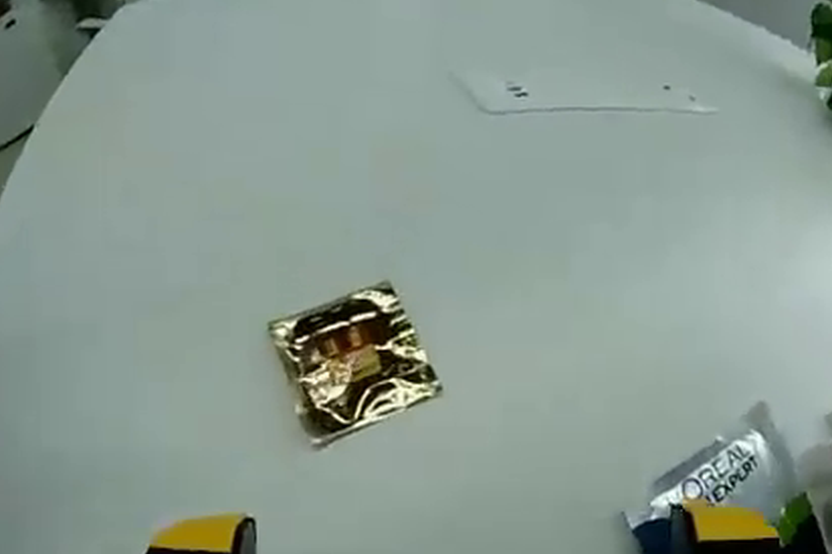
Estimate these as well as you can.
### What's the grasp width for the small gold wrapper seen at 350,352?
~6.0 centimeters.

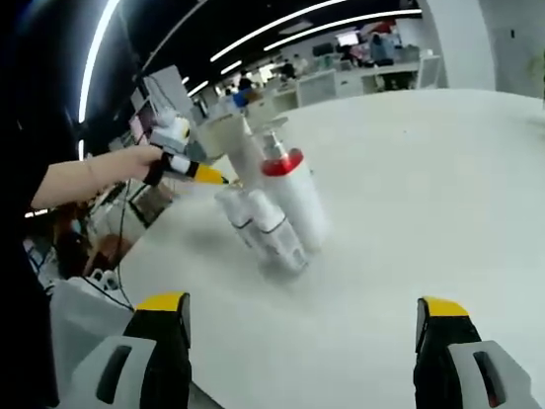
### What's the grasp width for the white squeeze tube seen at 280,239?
~3.0 centimeters.

